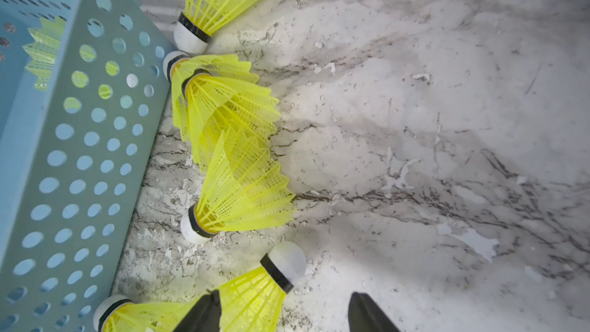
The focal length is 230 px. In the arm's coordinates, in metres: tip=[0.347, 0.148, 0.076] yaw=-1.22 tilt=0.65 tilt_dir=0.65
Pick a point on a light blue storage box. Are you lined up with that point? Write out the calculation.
Light blue storage box: pixel (46, 156)
Spot straight below the gripper: (296, 280)
Offset right in the image ≈ -0.131 m
Offset up in the image ≈ 0.065 m
Image right, in the arm's axes = (cos(yaw), sin(yaw)) = (cos(-1.22), sin(-1.22)) = (0.344, -0.939)
Image up, in the arm's axes = (-sin(yaw), cos(yaw)) = (0.939, 0.344)
Move = offset right × image right + offset up × image up = -0.131 × (0.344, -0.939) + 0.065 × (0.939, 0.344) = (0.016, 0.145) m
Goal = tip + move = (0.347, 0.148) + (0.016, 0.145) = (0.363, 0.293) m
Distance to move = √(0.016² + 0.145²) = 0.146 m
Lined up (within 0.02 m)? 0.146 ≥ 0.02, so no
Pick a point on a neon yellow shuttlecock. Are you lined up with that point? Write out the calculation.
Neon yellow shuttlecock: pixel (254, 295)
Spot straight below the gripper: (296, 280)
Offset right in the image ≈ -0.024 m
Offset up in the image ≈ -0.007 m
Image right, in the arm's axes = (cos(yaw), sin(yaw)) = (cos(-1.22), sin(-1.22)) = (0.344, -0.939)
Image up, in the arm's axes = (-sin(yaw), cos(yaw)) = (0.939, 0.344)
Move = offset right × image right + offset up × image up = -0.024 × (0.344, -0.939) + (-0.007) × (0.939, 0.344) = (-0.015, 0.020) m
Goal = tip + move = (0.347, 0.148) + (-0.015, 0.020) = (0.332, 0.168) m
Distance to move = √((-0.015)² + 0.020²) = 0.025 m
Lined up (within 0.02 m)? 0.025 ≥ 0.02, so no
